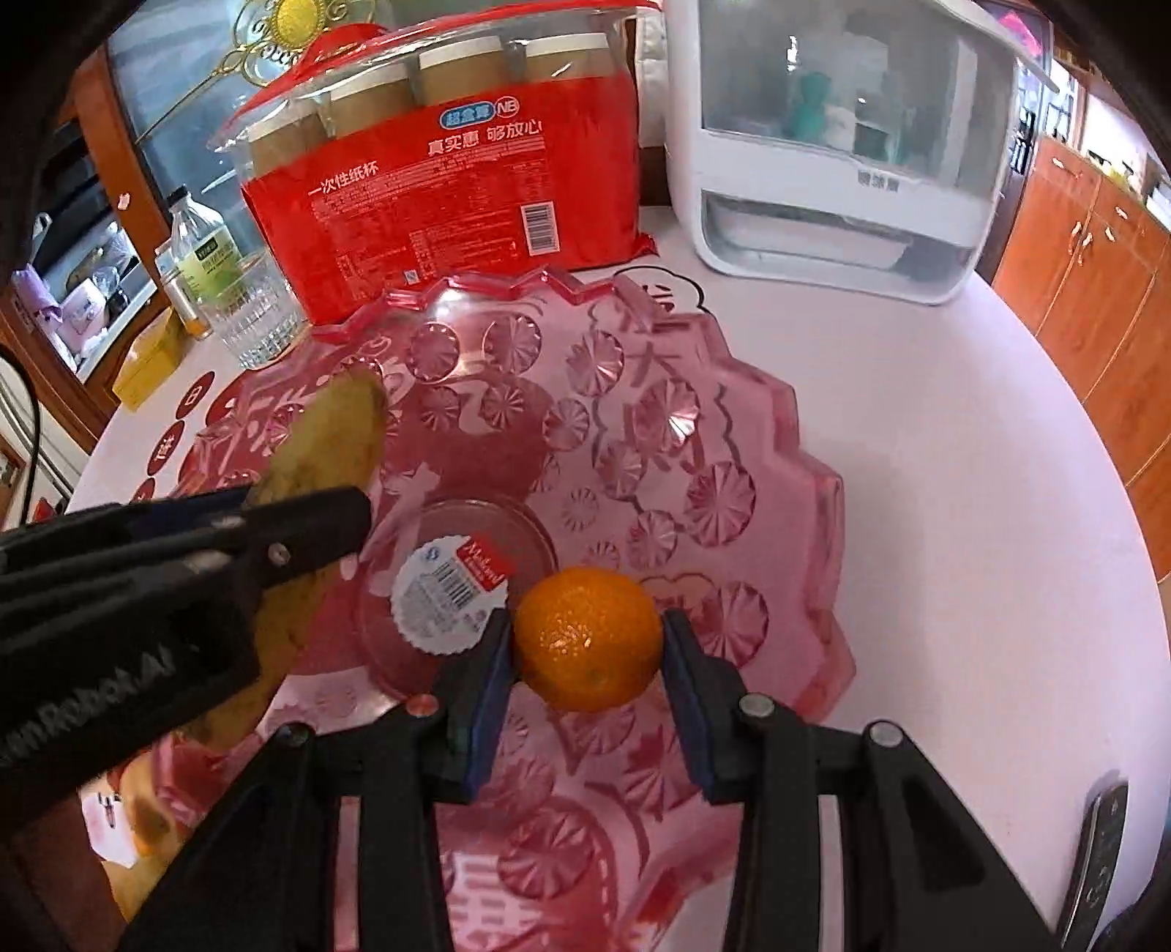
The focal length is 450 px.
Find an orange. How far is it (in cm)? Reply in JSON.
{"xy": [586, 638], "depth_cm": 10.2}
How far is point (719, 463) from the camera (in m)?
0.149
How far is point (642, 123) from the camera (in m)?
0.282
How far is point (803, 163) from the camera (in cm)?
18.7
